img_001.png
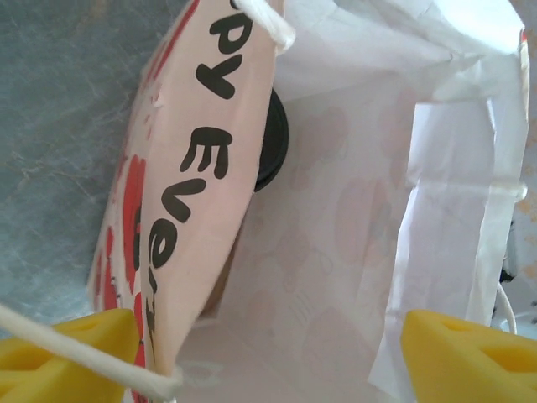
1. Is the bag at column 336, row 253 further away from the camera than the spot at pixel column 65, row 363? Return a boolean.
true
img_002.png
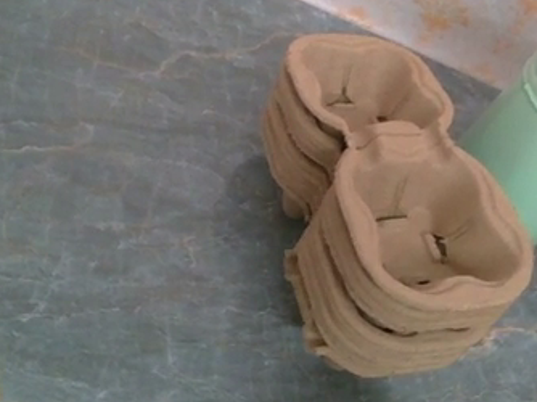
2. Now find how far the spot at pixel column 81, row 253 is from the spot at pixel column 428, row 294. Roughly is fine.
22 centimeters
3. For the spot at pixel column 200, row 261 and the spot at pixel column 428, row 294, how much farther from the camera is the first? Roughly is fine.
12 centimeters
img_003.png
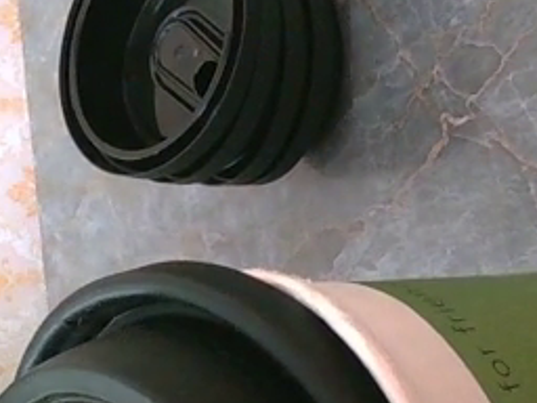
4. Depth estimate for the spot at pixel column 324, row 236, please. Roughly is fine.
30 centimeters
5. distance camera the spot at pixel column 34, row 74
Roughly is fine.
60 centimeters
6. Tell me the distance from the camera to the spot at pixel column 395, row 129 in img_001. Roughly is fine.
18 centimeters
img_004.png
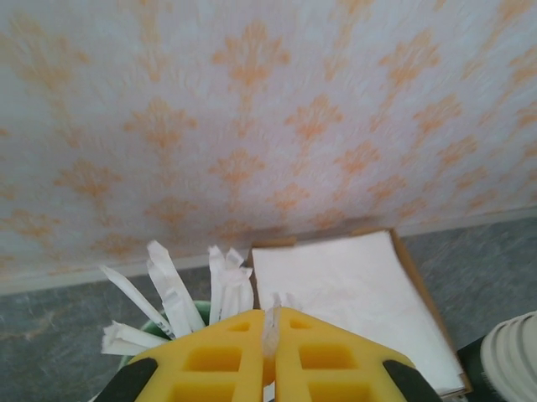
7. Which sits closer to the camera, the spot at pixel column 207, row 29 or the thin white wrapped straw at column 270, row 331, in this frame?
the thin white wrapped straw at column 270, row 331
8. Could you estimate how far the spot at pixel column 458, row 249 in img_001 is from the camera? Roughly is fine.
15 centimeters
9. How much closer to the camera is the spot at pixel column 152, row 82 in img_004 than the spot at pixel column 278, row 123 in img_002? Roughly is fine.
17 centimeters
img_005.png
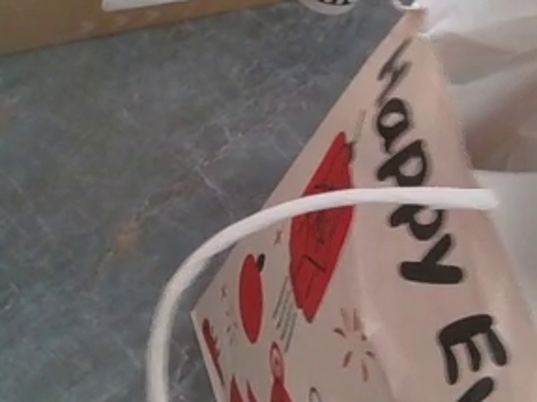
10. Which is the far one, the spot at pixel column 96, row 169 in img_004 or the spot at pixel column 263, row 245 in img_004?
the spot at pixel column 263, row 245 in img_004
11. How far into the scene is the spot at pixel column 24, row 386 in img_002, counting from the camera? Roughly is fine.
36 centimeters
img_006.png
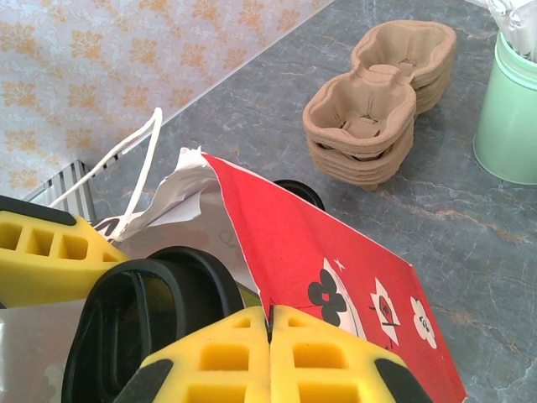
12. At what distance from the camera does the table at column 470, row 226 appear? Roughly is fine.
35 centimeters
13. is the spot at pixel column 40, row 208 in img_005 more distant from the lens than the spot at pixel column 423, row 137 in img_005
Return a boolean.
true
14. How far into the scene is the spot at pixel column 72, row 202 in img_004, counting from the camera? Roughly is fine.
33 centimeters
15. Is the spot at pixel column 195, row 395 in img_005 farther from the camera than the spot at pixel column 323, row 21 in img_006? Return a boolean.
false
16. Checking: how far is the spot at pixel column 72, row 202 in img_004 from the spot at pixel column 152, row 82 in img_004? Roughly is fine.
17 centimeters
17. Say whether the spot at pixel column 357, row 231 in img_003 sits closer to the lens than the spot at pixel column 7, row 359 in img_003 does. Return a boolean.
true
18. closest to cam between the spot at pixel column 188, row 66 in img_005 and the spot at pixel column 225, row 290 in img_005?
the spot at pixel column 225, row 290 in img_005
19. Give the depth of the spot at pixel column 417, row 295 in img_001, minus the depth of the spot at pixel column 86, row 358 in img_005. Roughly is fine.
-22 centimeters
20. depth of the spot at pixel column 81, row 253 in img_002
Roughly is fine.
41 centimeters
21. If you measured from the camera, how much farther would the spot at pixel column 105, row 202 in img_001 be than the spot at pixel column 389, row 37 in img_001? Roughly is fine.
15 centimeters
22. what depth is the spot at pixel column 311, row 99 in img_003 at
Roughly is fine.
27 centimeters
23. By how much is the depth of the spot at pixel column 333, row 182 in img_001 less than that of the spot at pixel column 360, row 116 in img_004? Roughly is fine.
11 centimeters
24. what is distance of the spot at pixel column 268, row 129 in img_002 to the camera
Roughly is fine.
44 centimeters
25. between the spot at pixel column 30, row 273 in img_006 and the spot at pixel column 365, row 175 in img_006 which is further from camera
the spot at pixel column 365, row 175 in img_006
